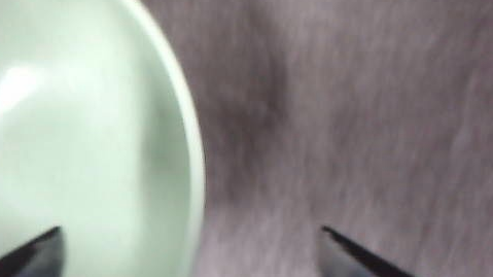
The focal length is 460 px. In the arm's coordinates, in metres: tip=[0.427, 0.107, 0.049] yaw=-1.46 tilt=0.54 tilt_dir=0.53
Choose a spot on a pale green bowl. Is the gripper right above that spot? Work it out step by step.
Pale green bowl: at (25, 106)
Where the gripper would land: (192, 238)
Error right in the picture ≈ -0.075 m
Error up in the picture ≈ 0.049 m
Picture right, in the arm's axes = (cos(yaw), sin(yaw)) = (cos(-1.46), sin(-1.46)) = (0.111, -0.994)
Picture up, in the arm's axes = (-sin(yaw), cos(yaw)) = (0.994, 0.111)
Move = error right × picture right + error up × picture up = -0.075 × (0.111, -0.994) + 0.049 × (0.994, 0.111) = (0.040, 0.080) m
Target = tip + move = (0.427, 0.107) + (0.040, 0.080) = (0.467, 0.187) m
Length of the move = √(0.040² + 0.080²) = 0.089 m
Lined up (within 0.02 m)? 0.089 ≥ 0.02, so no
